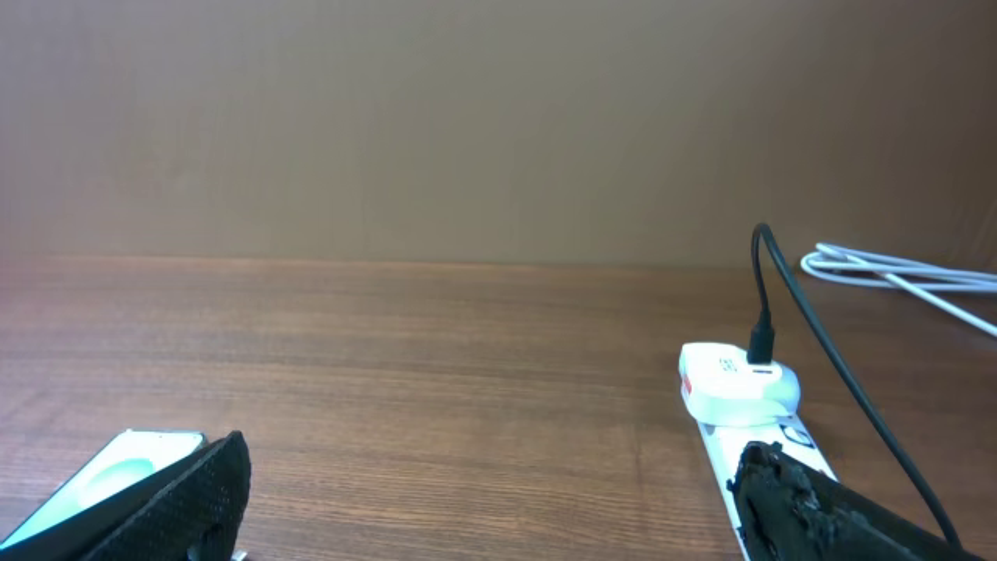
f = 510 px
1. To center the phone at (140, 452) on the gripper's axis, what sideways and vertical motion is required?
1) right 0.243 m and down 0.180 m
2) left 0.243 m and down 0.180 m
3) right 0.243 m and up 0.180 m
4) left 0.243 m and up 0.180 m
2)
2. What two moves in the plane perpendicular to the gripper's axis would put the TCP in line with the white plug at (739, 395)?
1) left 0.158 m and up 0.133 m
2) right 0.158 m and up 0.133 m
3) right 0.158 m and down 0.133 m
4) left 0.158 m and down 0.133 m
3)
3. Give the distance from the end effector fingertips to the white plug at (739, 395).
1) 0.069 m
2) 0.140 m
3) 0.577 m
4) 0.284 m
4)
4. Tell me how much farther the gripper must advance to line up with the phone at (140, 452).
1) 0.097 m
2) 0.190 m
2)
